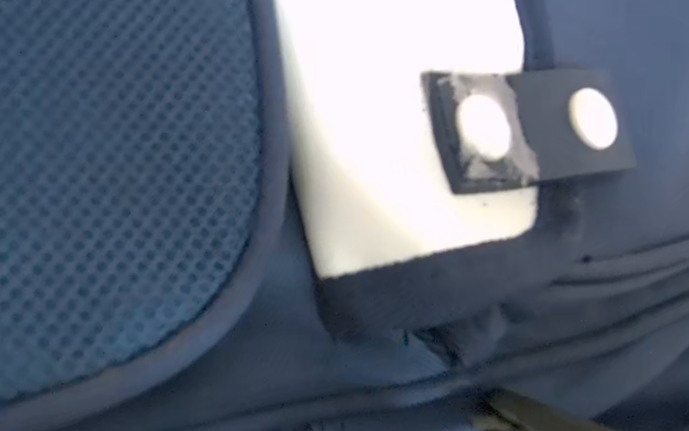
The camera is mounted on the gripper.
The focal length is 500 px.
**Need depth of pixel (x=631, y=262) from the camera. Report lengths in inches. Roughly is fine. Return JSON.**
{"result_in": 5}

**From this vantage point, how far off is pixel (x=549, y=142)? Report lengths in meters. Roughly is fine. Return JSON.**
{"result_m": 0.12}

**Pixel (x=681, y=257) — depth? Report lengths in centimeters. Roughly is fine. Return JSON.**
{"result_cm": 15}

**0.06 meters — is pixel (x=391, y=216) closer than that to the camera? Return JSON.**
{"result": false}

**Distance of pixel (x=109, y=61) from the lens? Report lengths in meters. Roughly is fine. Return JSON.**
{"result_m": 0.07}

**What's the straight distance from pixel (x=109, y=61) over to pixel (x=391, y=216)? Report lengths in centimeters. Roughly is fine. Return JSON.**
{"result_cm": 5}

